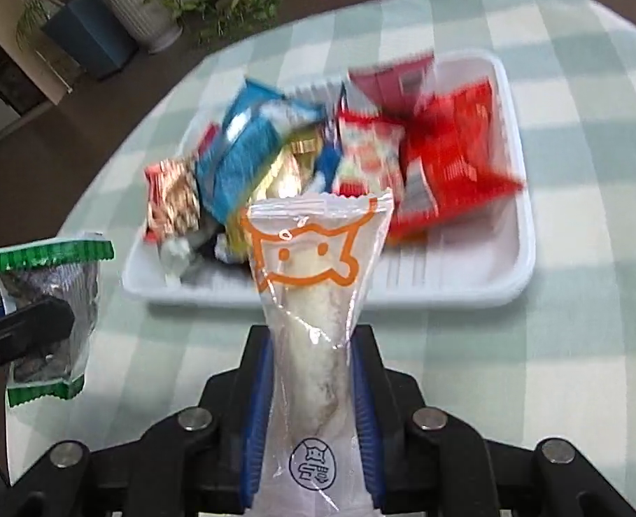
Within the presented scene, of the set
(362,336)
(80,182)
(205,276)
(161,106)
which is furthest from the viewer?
(80,182)

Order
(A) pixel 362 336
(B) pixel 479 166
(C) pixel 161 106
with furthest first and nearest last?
1. (C) pixel 161 106
2. (B) pixel 479 166
3. (A) pixel 362 336

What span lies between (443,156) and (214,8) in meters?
1.927

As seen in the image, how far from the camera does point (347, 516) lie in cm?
10.4

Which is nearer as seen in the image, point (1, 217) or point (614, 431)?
point (614, 431)

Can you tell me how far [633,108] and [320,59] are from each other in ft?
0.939

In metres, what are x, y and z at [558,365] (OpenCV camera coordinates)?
(0.116, 0.053, 0.181)

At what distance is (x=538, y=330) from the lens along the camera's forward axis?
0.635 ft

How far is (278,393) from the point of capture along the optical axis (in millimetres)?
121

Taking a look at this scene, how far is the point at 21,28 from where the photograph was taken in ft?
6.181

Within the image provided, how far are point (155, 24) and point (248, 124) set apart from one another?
1.987 meters

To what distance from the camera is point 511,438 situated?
0.571ft

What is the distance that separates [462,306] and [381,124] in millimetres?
124

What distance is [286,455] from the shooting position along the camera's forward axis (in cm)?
11.4

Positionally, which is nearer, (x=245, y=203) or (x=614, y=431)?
(x=614, y=431)

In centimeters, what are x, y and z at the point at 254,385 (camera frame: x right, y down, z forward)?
(-1.4, 2.9, 9.5)

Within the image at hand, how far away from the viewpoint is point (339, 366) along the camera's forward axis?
121mm

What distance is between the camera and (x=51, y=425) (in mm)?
295

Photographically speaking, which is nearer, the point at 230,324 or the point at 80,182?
the point at 230,324

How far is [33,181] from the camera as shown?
1.852m

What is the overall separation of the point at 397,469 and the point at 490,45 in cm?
34.7

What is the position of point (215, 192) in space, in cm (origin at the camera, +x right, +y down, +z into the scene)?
(-6.7, -4.3, 27.5)

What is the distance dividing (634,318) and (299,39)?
406 millimetres
